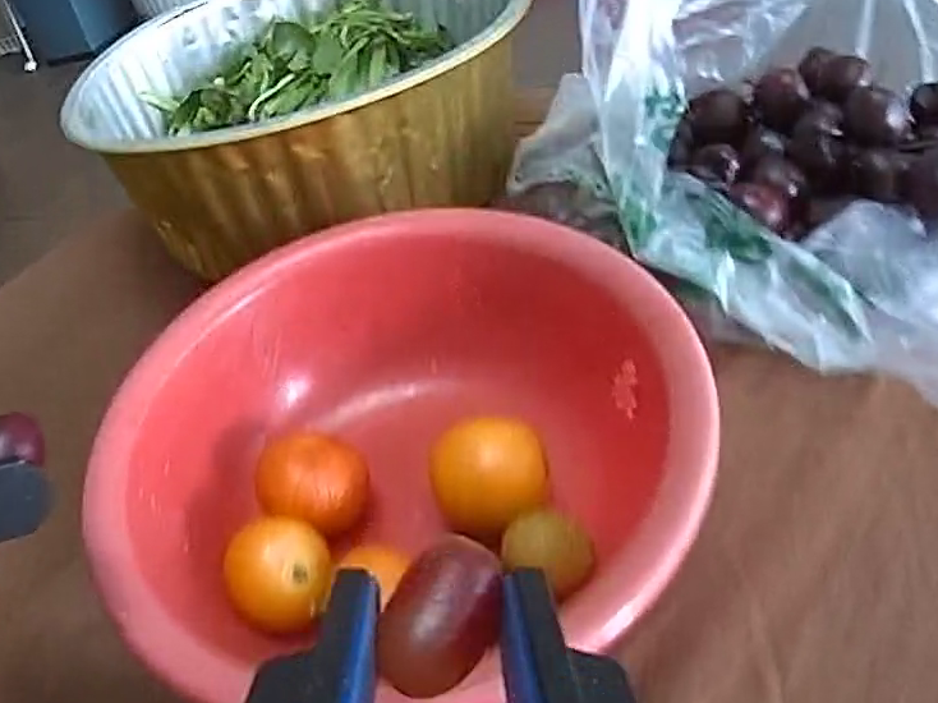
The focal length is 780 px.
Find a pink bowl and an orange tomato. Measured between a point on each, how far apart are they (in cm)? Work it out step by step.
Pink bowl: pixel (380, 330), depth ≈ 30.5 cm
Orange tomato: pixel (316, 479), depth ≈ 25.4 cm
Offset in the image plane ≈ 5.6 cm
Depth offset = 30.5 − 25.4 = 5.1 cm
Distance = √(offset in the image plane² + depth offset²) = √(5.6² + 5.1²) = 7.6 cm
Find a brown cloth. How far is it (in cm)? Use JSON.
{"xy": [905, 594], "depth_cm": 21.5}
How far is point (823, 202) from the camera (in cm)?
28.8
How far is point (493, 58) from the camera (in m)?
0.33
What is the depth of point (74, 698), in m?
0.24
